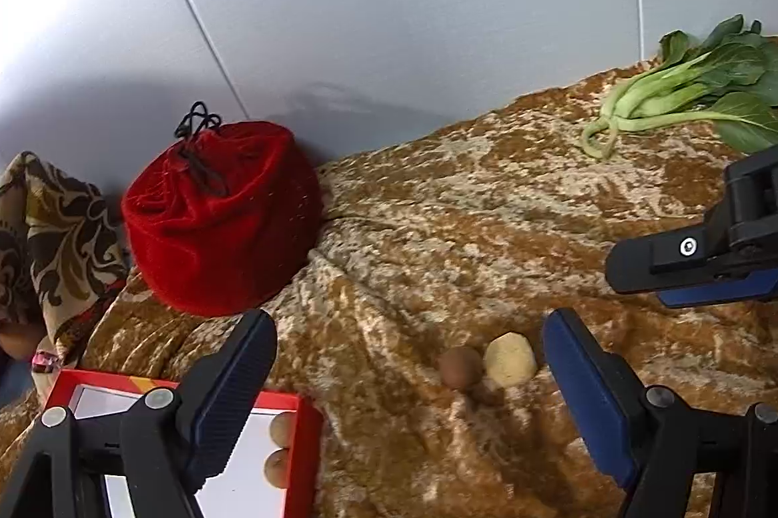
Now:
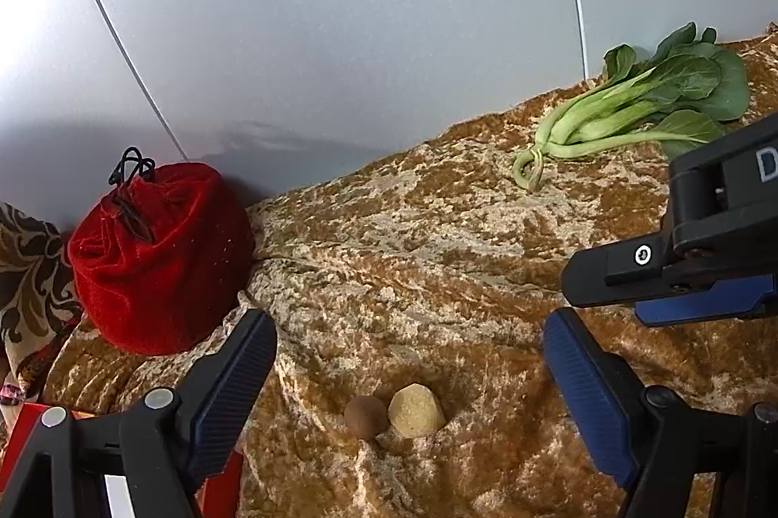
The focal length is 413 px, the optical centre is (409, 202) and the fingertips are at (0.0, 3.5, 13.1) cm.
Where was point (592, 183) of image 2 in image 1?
[655, 155]
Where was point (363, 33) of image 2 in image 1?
[442, 2]
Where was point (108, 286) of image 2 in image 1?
[173, 241]
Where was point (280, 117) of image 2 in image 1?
[354, 79]
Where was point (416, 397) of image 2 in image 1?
[511, 345]
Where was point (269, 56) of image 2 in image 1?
[347, 19]
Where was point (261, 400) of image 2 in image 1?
[341, 357]
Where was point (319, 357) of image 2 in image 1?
[405, 311]
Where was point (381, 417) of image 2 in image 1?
[477, 366]
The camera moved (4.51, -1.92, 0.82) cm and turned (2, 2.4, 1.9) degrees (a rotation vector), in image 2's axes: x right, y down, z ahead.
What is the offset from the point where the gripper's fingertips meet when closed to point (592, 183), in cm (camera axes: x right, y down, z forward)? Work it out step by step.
In image 1: (655, 155)
Lens distortion: too large to triangulate
Estimated depth ≈ 27.8 cm
Right of the camera ≈ 13.2 cm
Down from the camera ≈ -1.4 cm
Offset = (right, down, depth) - fingertips = (13.2, -1.4, 27.8) - (0.0, 3.5, 13.1) = (13.2, -4.9, 14.7) cm
Is that point where the fingertips would close? no
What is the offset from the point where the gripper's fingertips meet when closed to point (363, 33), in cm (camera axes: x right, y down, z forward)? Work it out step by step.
In image 1: (442, 2)
Lens distortion: too large to triangulate
Estimated depth ≈ 31.3 cm
Right of the camera ≈ -3.7 cm
Down from the camera ≈ -13.8 cm
Offset = (right, down, depth) - fingertips = (-3.7, -13.8, 31.3) - (0.0, 3.5, 13.1) = (-3.7, -17.3, 18.2) cm
Is that point where the fingertips would close? no
